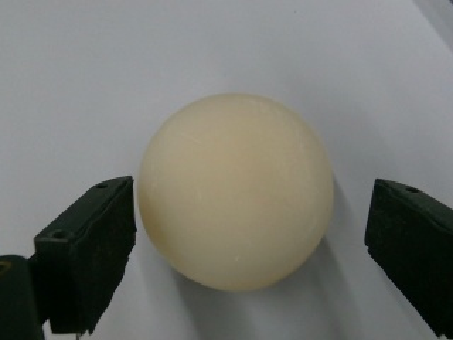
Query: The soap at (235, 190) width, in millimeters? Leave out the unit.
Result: 64
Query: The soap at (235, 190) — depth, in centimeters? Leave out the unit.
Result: 9.9
